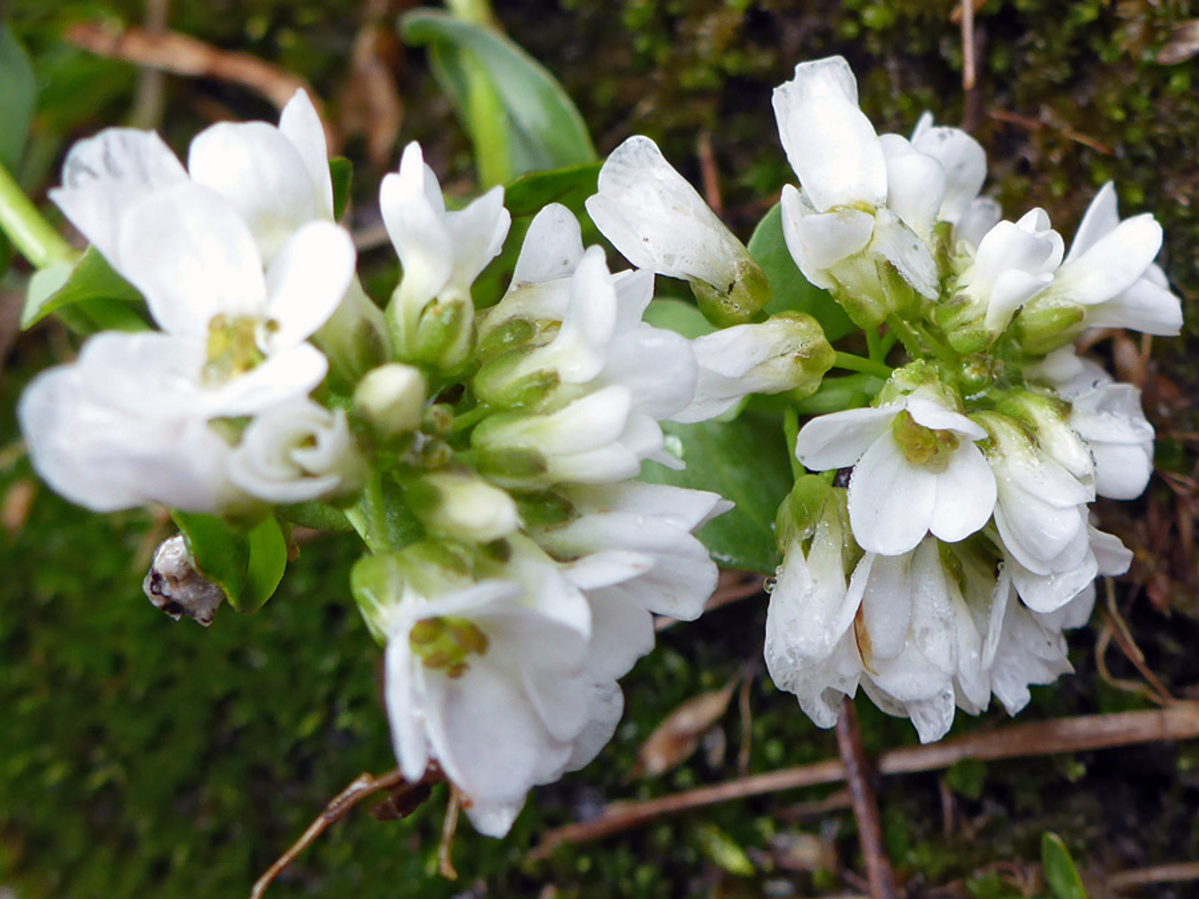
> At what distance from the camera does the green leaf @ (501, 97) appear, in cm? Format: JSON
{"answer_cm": 11.7}
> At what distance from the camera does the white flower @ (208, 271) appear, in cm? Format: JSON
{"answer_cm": 7.3}
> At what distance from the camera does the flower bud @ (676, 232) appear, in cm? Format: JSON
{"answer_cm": 8.6}
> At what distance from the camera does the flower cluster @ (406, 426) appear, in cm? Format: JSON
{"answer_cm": 7.4}
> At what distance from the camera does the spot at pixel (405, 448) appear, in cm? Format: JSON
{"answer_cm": 7.5}
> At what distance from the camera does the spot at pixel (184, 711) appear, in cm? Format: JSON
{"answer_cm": 13.0}
